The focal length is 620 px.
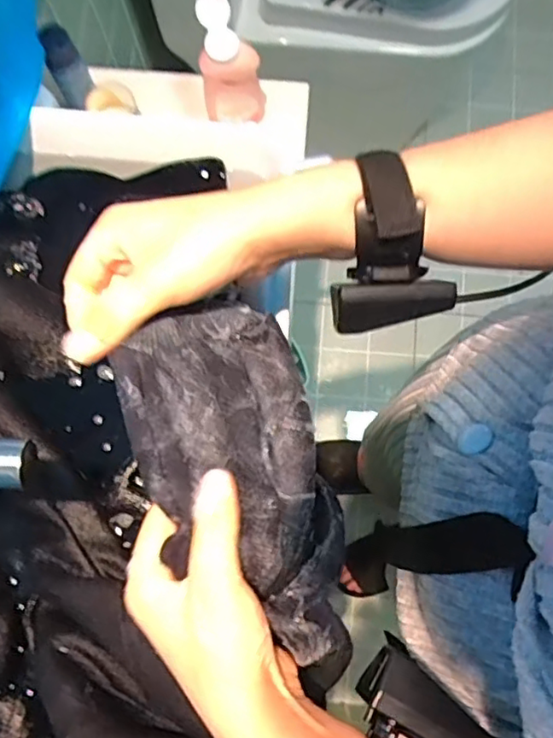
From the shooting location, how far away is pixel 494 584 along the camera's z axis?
1.105ft

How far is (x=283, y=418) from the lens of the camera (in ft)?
1.230

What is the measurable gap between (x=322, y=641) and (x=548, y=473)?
0.489ft

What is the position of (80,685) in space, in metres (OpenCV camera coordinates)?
(-0.118, 0.191, 0.375)

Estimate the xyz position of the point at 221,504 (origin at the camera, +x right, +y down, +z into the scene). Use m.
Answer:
(-0.027, 0.065, 0.300)

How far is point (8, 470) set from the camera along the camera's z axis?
314 millimetres

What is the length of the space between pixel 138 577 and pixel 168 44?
106.7 centimetres

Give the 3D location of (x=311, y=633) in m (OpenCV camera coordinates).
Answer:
(0.018, 0.135, 0.312)

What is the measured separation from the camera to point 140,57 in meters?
1.137

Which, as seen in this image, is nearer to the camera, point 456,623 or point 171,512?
point 171,512

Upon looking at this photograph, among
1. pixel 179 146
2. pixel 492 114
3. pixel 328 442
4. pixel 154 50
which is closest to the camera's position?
pixel 179 146

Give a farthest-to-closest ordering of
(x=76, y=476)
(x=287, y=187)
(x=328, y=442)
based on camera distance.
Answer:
(x=328, y=442) → (x=76, y=476) → (x=287, y=187)

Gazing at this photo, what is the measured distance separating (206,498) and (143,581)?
0.174 ft

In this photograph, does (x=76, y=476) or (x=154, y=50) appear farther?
(x=154, y=50)

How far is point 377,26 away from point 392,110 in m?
0.544

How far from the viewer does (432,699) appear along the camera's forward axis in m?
0.302

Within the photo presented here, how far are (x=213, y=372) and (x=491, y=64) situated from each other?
136.5 cm

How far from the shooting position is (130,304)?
1.054ft

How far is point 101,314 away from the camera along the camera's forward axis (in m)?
0.320

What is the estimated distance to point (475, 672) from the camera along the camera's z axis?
352mm

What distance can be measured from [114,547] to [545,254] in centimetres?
33.1

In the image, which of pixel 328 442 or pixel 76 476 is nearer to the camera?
pixel 76 476

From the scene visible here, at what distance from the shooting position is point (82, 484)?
1.474 ft
